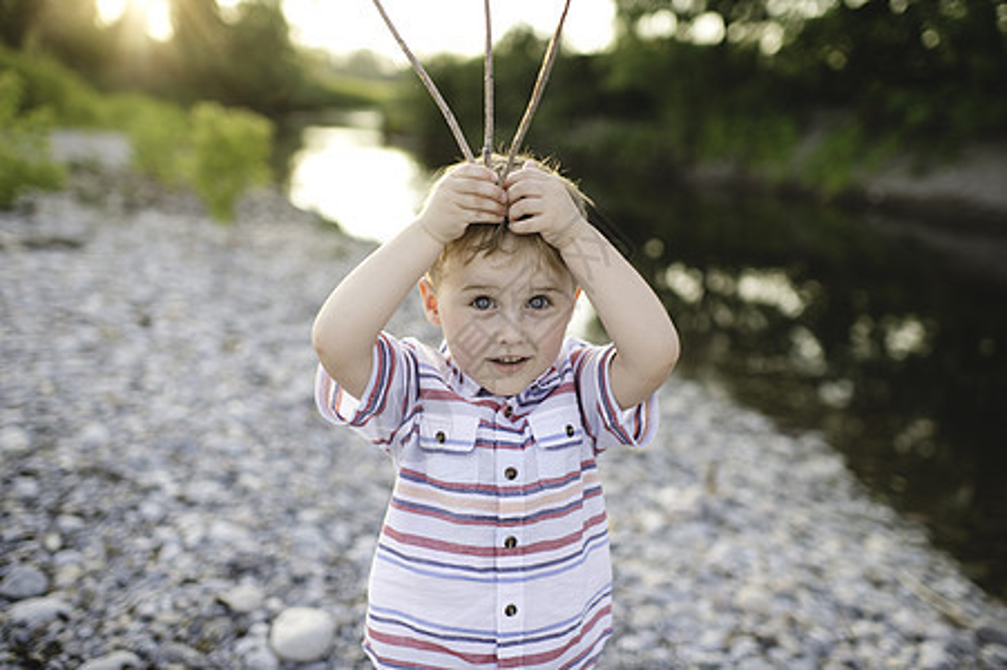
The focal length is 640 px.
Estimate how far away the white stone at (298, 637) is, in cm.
272.1
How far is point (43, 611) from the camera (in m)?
2.572
